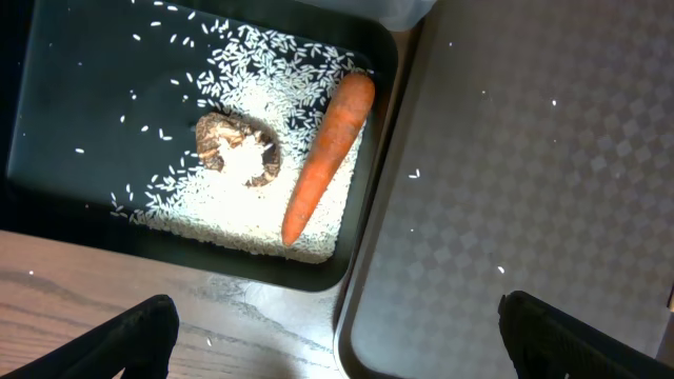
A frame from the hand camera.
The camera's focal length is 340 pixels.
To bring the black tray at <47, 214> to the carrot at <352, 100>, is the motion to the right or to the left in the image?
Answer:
right
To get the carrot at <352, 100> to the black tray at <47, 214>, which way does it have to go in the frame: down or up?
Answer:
down
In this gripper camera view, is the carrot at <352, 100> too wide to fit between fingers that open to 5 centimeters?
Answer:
no
